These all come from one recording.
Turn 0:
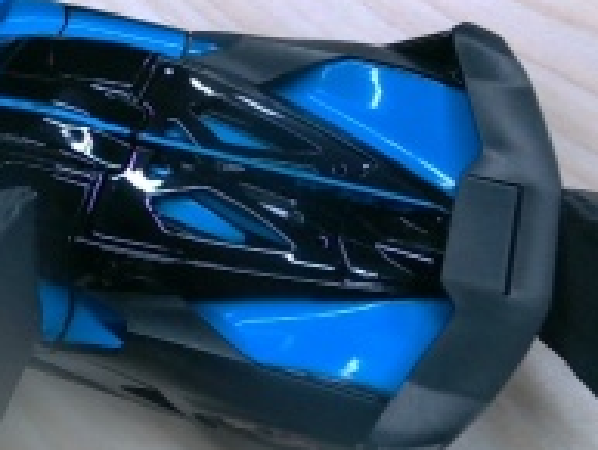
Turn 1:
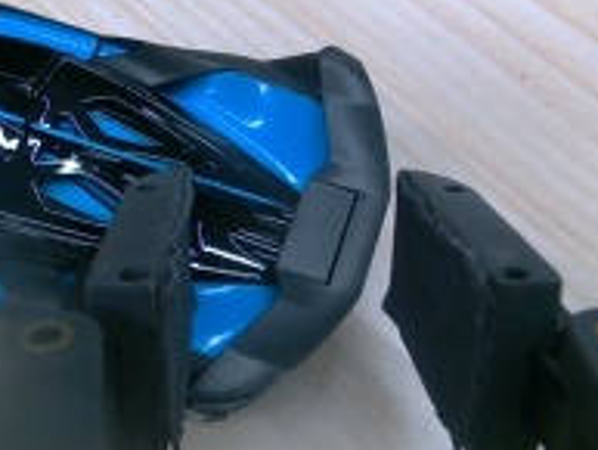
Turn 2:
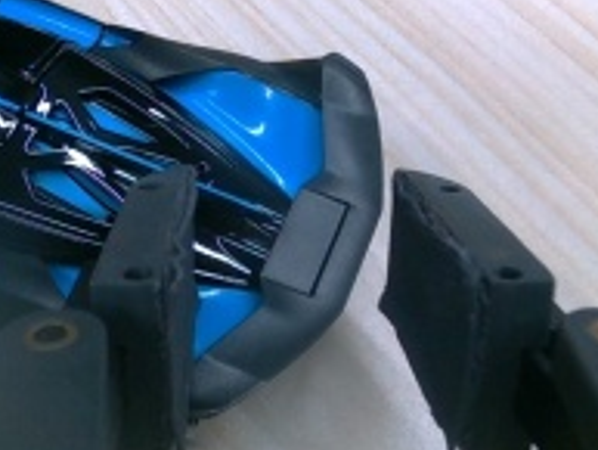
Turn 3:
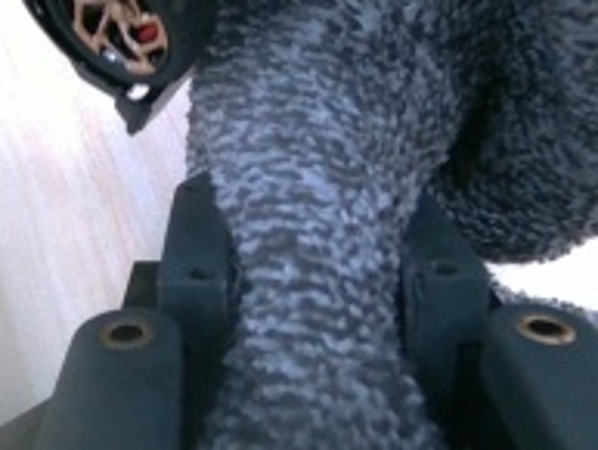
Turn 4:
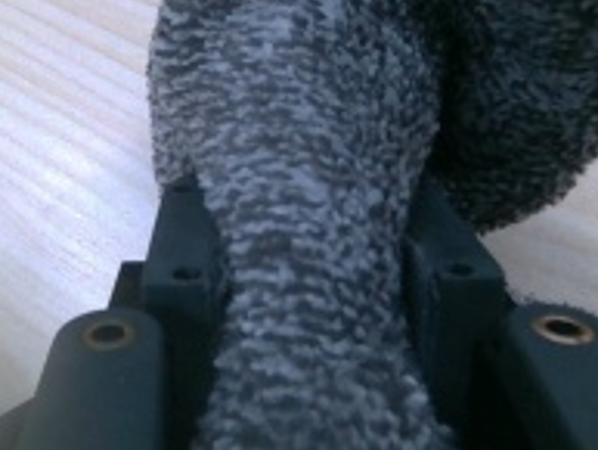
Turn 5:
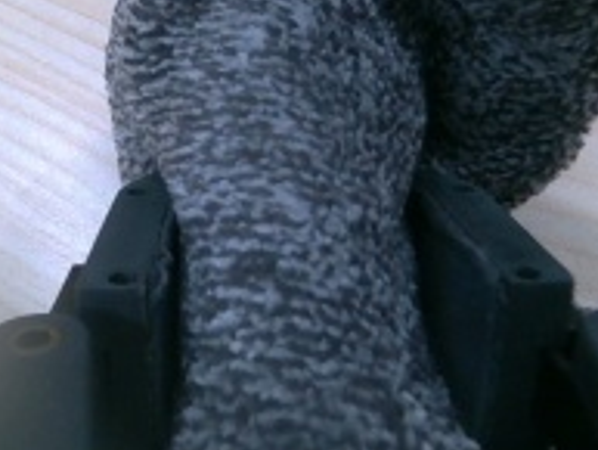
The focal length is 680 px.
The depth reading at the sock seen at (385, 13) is 3.5 inches.
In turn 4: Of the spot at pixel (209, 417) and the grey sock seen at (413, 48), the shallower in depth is the spot at pixel (209, 417).
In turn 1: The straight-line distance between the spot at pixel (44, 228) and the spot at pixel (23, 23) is 2.3 inches.
